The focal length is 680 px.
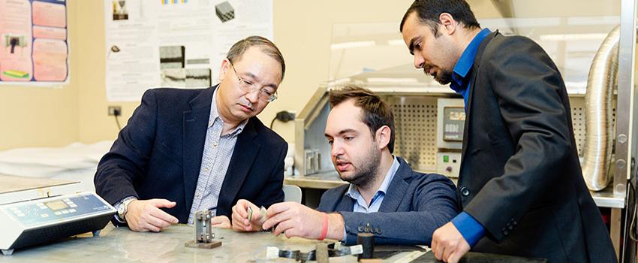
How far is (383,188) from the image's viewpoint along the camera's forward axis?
1772mm

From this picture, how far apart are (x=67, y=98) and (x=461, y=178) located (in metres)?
2.82

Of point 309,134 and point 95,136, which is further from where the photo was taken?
point 95,136

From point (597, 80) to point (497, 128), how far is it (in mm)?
1042

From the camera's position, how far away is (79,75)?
12.4ft

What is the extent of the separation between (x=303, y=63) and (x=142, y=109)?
52.2 inches

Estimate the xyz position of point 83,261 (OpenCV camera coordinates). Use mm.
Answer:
(-429, 237, 1232)

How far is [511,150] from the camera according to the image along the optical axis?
55.2 inches

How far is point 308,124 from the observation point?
2.81 metres

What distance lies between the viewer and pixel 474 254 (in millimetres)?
1239

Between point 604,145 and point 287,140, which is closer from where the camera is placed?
point 604,145

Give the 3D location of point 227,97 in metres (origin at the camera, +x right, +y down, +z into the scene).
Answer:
(-0.26, -0.10, 1.90)

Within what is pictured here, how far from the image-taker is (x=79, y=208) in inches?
57.3

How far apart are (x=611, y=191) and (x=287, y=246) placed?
4.66ft

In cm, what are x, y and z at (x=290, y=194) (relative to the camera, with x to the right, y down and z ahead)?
(-9, 19, 210)

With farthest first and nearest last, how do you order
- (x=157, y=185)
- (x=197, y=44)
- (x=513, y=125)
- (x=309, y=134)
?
(x=197, y=44) > (x=309, y=134) > (x=157, y=185) > (x=513, y=125)

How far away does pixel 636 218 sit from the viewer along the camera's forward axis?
2.29m

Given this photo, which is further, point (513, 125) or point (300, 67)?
point (300, 67)

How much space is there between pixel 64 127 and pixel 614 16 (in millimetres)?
2814

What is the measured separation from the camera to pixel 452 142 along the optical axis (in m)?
2.73

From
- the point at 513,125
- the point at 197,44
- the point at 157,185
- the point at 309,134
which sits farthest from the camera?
the point at 197,44

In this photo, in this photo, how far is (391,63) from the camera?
295cm

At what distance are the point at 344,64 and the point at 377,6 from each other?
0.30 meters
